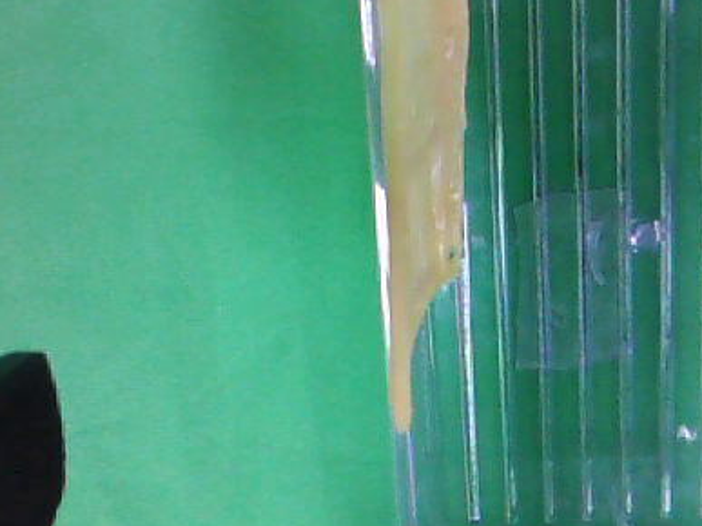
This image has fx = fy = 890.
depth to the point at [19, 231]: 0.249 metres
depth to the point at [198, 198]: 0.242 metres
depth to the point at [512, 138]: 0.229 metres
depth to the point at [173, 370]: 0.260 metres
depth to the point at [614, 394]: 0.250 metres
